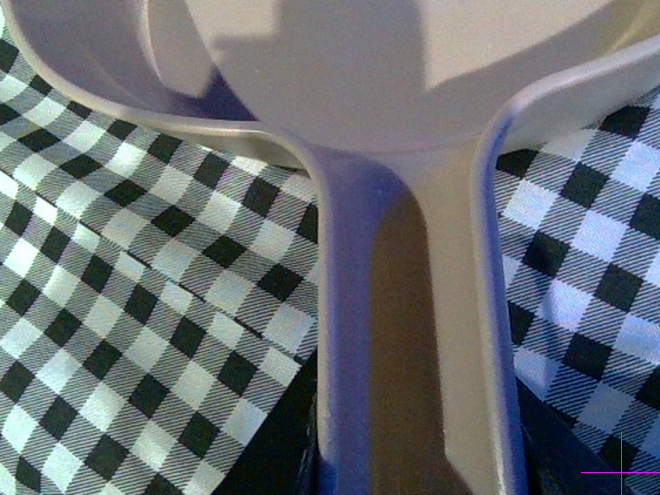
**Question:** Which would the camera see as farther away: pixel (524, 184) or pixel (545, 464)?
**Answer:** pixel (524, 184)

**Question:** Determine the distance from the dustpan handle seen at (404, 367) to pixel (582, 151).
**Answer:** 86mm

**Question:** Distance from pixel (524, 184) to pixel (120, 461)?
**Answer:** 137mm

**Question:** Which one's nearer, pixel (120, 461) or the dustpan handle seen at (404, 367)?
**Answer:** the dustpan handle seen at (404, 367)

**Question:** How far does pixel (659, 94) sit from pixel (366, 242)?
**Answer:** 95mm

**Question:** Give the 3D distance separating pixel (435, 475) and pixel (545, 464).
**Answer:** 16mm

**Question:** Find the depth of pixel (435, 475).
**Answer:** 82mm

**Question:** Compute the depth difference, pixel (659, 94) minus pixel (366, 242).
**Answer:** 38mm

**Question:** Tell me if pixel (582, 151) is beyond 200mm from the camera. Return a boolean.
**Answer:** false

